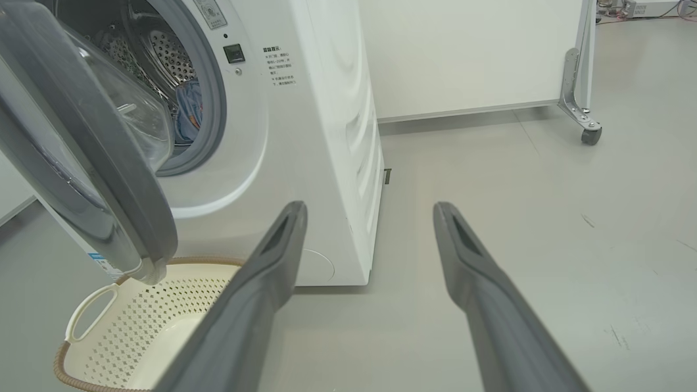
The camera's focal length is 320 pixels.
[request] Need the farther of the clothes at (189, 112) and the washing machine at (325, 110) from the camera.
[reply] the clothes
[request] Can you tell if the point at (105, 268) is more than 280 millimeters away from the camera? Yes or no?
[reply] yes
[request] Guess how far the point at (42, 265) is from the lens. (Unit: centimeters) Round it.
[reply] about 91 centimeters
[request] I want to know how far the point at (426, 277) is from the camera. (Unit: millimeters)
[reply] about 647 millimeters
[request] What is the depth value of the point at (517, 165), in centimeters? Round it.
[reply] about 90 centimeters
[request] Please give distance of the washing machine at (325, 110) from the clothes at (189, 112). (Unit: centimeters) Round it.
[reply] about 29 centimeters
